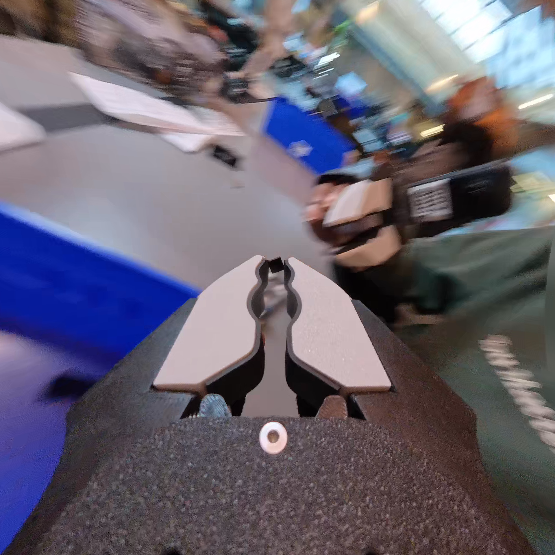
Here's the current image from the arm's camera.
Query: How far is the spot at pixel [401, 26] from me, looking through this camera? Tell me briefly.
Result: That's 409.3 cm.
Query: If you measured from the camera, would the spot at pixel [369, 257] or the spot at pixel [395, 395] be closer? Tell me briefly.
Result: The spot at pixel [395, 395] is nearer.
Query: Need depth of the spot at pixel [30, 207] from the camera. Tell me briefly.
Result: About 22.8 cm from the camera.
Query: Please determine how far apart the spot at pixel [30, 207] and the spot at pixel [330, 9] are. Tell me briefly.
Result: Approximately 645.2 cm.
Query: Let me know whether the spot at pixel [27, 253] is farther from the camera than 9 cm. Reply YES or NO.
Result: YES.
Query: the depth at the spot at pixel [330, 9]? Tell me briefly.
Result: 428.9 cm from the camera.
